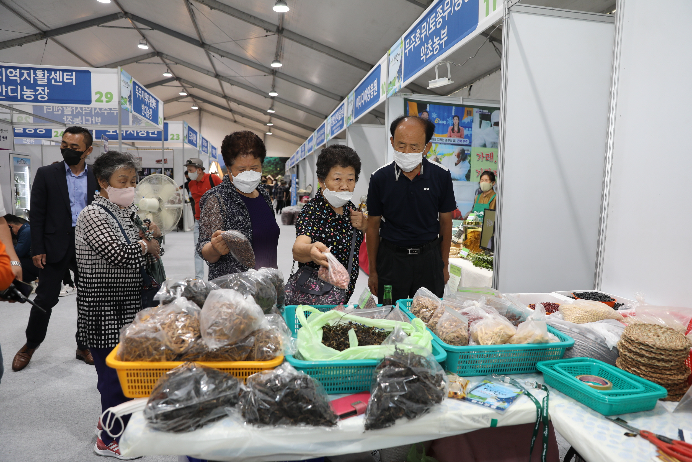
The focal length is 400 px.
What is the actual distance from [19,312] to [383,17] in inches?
274

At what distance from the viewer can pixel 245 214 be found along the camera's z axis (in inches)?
82.9

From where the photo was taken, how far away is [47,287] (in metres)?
2.96

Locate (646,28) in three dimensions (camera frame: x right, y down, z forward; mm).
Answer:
(1611, -1081, 2141)

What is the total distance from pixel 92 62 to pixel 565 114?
15550mm

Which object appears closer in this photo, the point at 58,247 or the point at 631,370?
the point at 631,370

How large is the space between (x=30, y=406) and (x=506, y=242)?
331 centimetres

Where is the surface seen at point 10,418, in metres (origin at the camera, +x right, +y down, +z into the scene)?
(-2.07, 1.15, 2.46)

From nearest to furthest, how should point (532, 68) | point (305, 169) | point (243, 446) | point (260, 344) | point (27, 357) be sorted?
1. point (243, 446)
2. point (260, 344)
3. point (532, 68)
4. point (27, 357)
5. point (305, 169)

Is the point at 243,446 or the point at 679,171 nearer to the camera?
the point at 243,446

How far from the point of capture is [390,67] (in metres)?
4.72

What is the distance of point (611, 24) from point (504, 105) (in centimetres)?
94

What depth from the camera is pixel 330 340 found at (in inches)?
51.8

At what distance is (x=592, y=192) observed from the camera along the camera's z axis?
275 cm

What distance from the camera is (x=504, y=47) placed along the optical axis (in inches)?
101

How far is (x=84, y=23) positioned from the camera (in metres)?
10.6

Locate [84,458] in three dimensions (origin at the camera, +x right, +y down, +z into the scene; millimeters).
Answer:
(-1390, 1208, 2127)

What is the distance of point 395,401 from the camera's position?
1069 millimetres

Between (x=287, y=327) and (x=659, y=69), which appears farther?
(x=659, y=69)

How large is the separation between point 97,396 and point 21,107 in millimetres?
9242

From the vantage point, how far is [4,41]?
10.2 metres

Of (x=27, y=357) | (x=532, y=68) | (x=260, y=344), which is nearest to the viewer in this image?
(x=260, y=344)

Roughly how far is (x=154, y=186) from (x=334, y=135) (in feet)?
17.8
